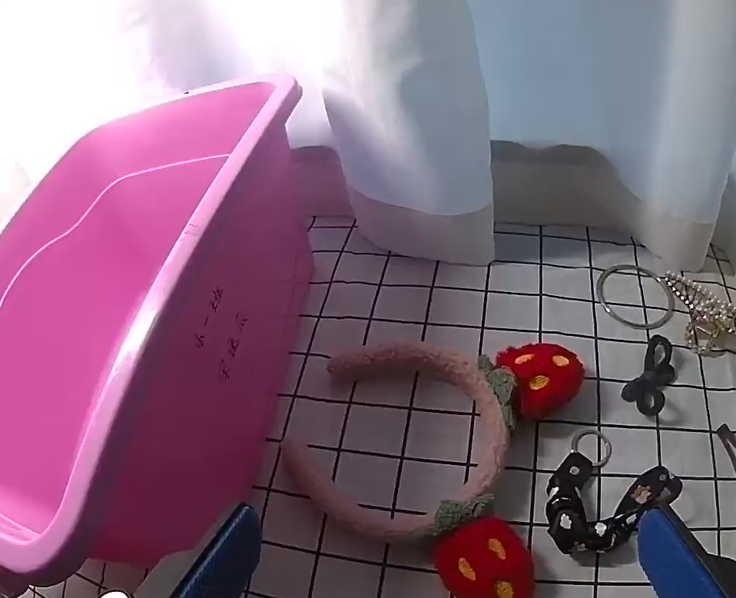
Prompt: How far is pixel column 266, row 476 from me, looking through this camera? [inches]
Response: 13.0 in.

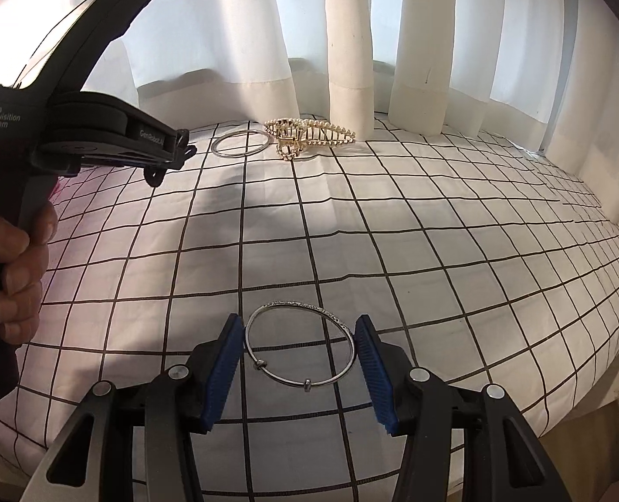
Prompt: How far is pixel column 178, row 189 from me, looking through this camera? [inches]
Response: 9.1 in.

